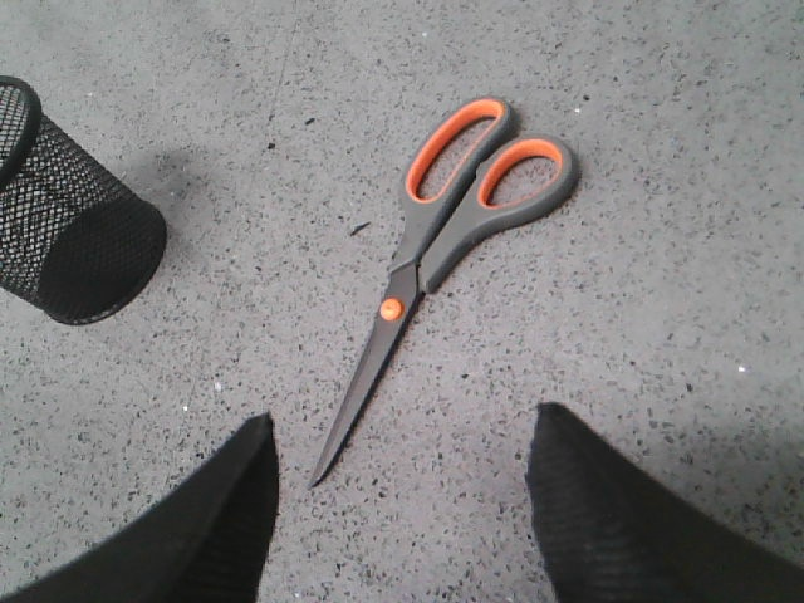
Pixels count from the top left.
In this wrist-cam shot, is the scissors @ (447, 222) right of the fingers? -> yes
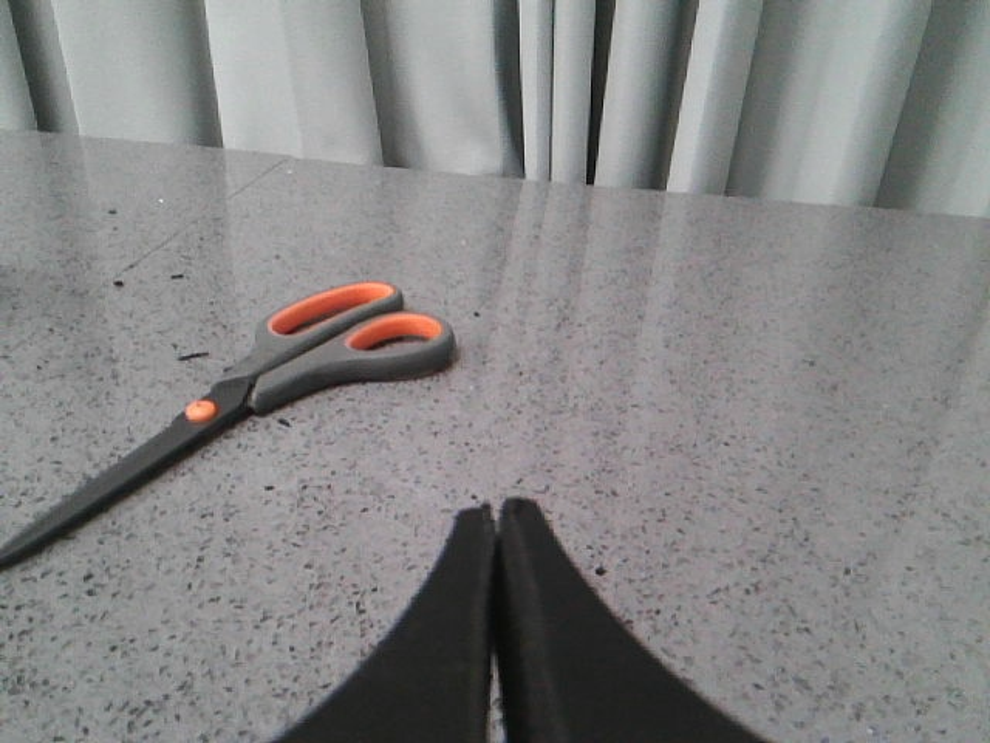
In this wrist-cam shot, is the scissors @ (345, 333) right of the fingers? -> no
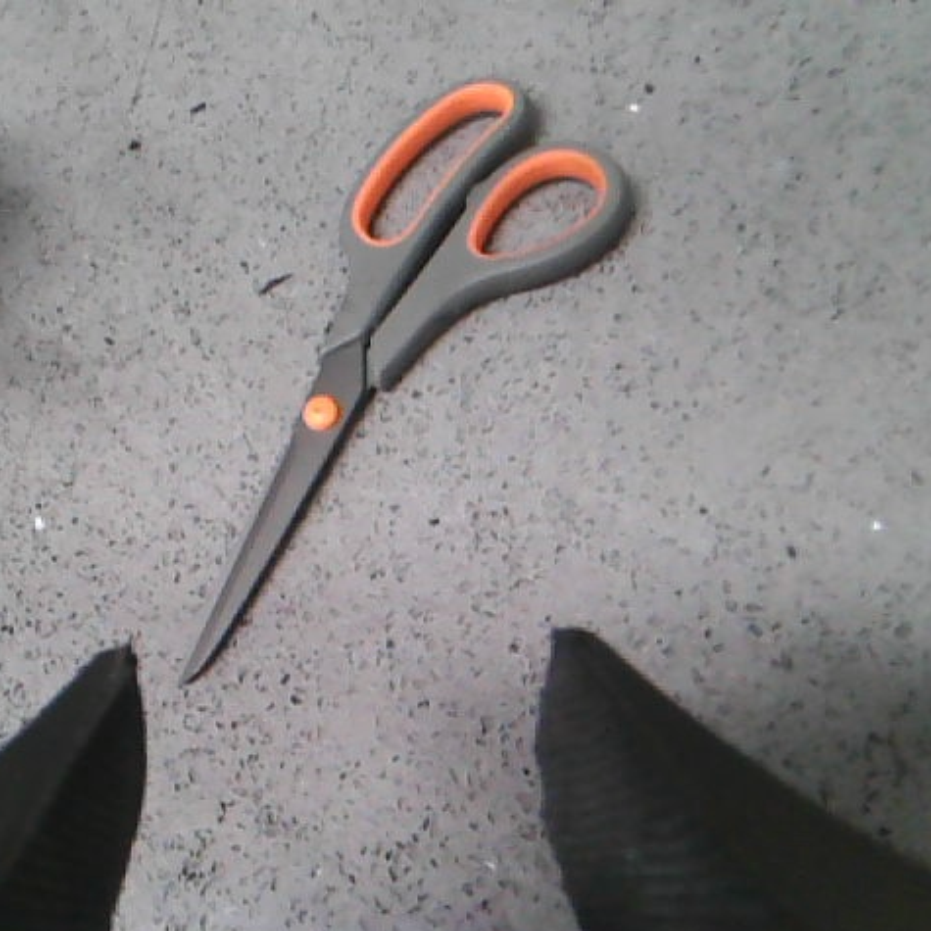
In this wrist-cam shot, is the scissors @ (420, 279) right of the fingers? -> yes
